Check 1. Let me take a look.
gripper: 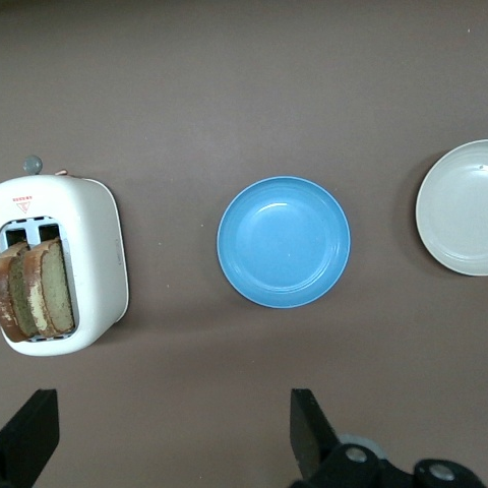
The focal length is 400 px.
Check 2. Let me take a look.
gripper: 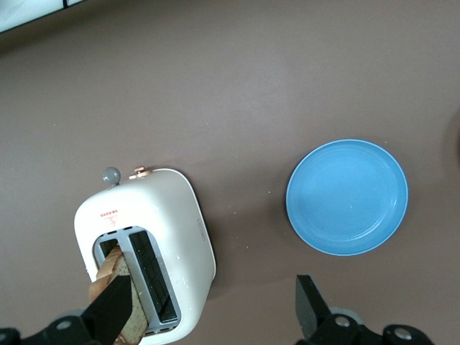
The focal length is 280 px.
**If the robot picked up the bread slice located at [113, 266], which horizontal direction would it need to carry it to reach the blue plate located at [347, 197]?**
Right

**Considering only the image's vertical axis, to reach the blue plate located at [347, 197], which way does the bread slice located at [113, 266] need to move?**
Up

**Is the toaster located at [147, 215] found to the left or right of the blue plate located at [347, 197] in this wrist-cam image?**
Left

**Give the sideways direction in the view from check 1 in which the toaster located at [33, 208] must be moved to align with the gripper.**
Right

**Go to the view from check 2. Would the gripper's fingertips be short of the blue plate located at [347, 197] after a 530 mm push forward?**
No

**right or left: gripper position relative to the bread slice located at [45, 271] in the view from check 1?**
Right

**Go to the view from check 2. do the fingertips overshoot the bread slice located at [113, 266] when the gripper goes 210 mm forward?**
Yes

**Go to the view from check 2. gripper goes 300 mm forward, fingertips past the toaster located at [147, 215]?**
Yes

